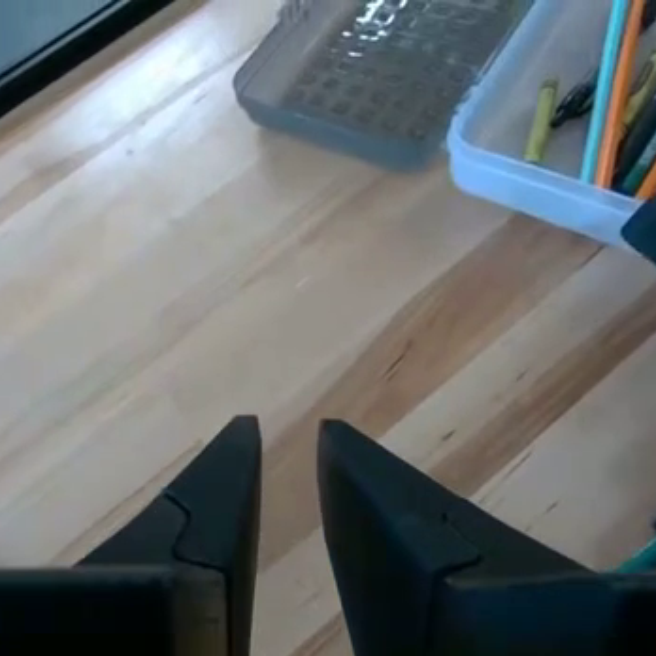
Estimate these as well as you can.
How far is the orange pencil at column 619, row 97 from where the fingertips are, in mm? 316 mm, roughly.
how do i move the hand so it points straight at the light blue pencil at column 615, row 36, left/right and up/down
[mm] Go 195 mm to the right and 102 mm up.
Could you estimate how far the light blue pencil at column 615, row 36 is from the camera, in mm? Estimated at 332 mm.
